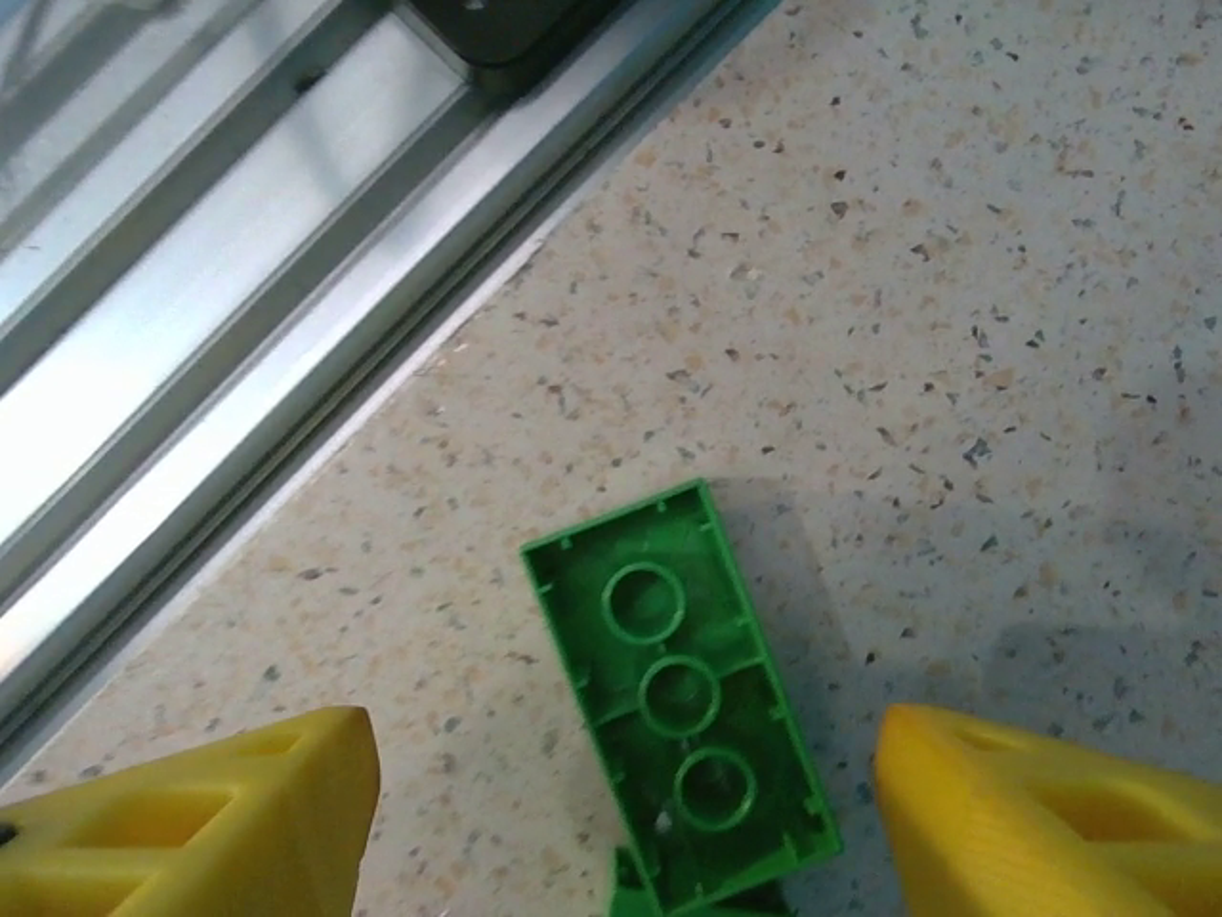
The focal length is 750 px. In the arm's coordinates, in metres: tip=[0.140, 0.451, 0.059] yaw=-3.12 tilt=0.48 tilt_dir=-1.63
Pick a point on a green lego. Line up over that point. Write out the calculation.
Green lego: at (642, 593)
Where the gripper would land: (617, 681)
Gap right in the image ≈ 0.004 m
Gap up in the image ≈ 0.014 m
Image right, in the arm's axes = (cos(yaw), sin(yaw)) = (cos(-3.12), sin(-3.12)) = (-1.000, -0.022)
Image up, in the arm's axes = (-sin(yaw), cos(yaw)) = (0.022, -1.000)
Move = gap right * image right + gap up * image up = 0.004 * (-1.000, -0.022) + 0.014 * (0.022, -1.000) = (-0.004, -0.014) m
New position = tip + move = (0.140, 0.451) + (-0.004, -0.014) = (0.136, 0.437) m
Distance to move = sqrt((-0.004)^2 + (-0.014)^2) = 0.015 m
Lined up before moving (within 0.02 m)? 0.015 < 0.02, so yes
